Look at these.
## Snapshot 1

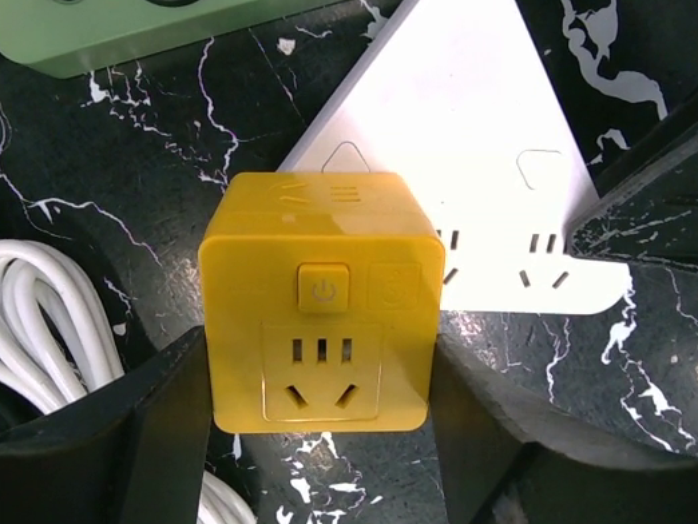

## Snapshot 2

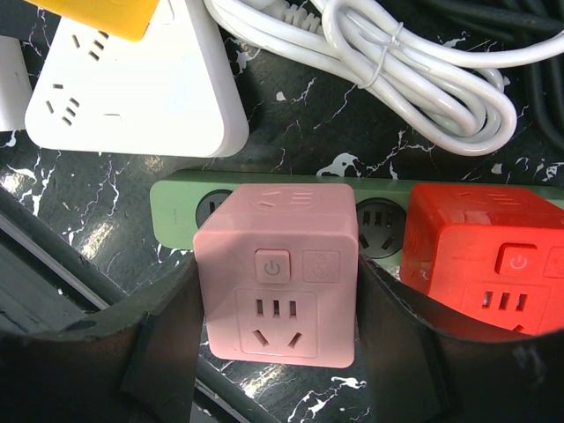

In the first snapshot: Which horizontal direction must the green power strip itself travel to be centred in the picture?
Right.
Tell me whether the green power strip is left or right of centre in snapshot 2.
Left.
